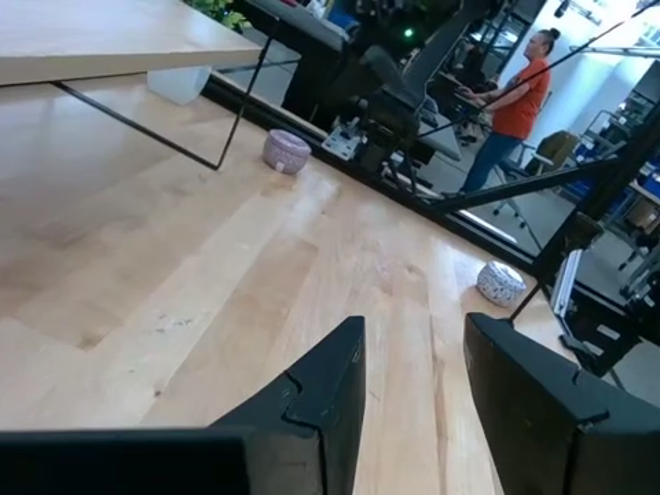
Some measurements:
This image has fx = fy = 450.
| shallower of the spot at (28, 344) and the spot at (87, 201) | the spot at (28, 344) |
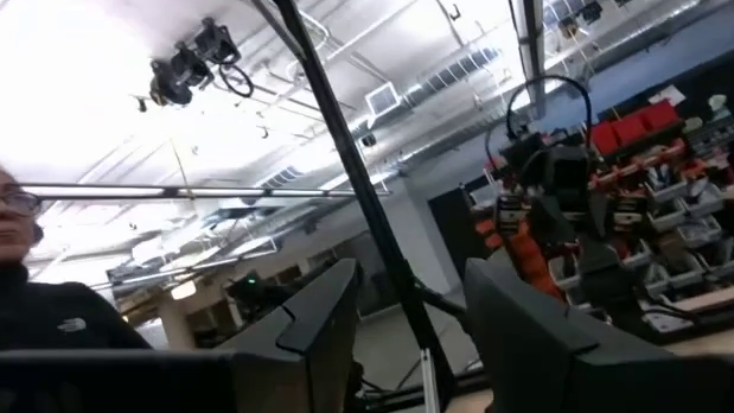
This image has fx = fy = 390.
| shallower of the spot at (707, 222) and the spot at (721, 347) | the spot at (721, 347) |
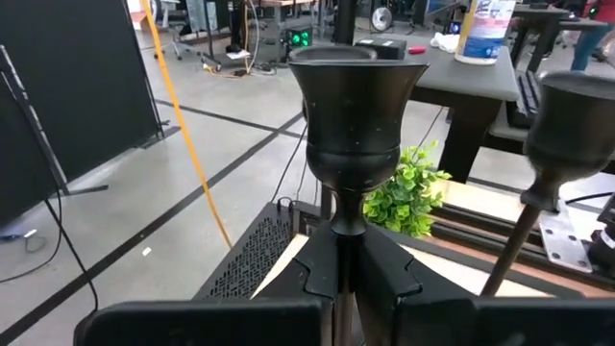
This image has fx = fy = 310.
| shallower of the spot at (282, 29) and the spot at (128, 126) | the spot at (128, 126) |
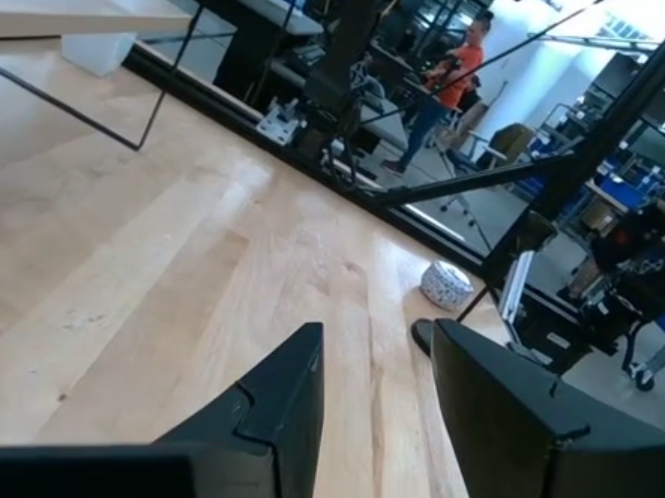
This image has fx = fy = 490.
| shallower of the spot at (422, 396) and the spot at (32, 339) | the spot at (32, 339) |
